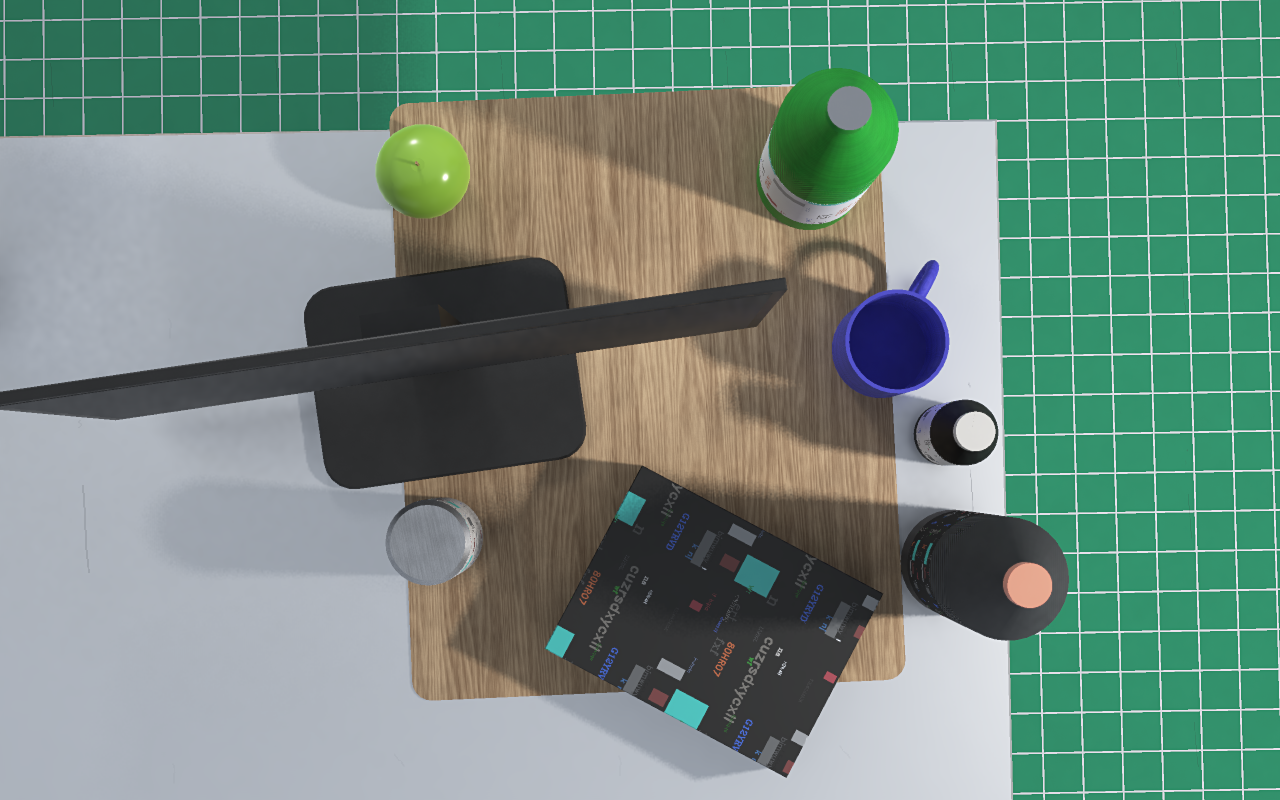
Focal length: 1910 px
**Is the mug @ (x=893, y=340) more than 8 ft from where the picture was taken?**
No

**How much farther into the scene does the monitor @ (x=429, y=406) lie than the bottle @ (x=826, y=147)? Tell me briefly.**
Looks like 0.8 ft.

**Is distance camera to pixel (x=1164, y=95) smaller than 3 ft?**
No

**Say the depth of pixel (x=651, y=472). Tell me briefly.**
Close to 5.0 ft.

**Range to pixel (x=530, y=457)? Tell me briefly.**
About 5.2 ft from the camera.

**What's the range from the camera to pixel (x=472, y=402)? Answer in a sentence.**
Pixel (x=472, y=402) sits about 5.2 ft away.

**In this photo, does pixel (x=896, y=339) lie less than 7.2 ft from the point the shot was taken from?**
Yes

**Compute the depth of pixel (x=416, y=207) in camera coordinates. Tell me briefly.**
5.1 ft.

